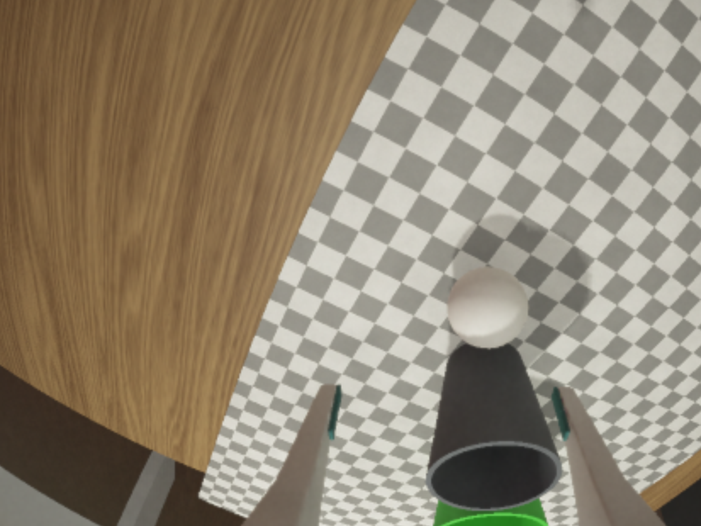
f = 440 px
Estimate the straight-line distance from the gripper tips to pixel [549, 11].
Roughly 16.6 cm.

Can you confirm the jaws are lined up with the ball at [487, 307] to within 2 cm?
No.

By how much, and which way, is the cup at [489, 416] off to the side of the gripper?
Right by 2.7 cm.

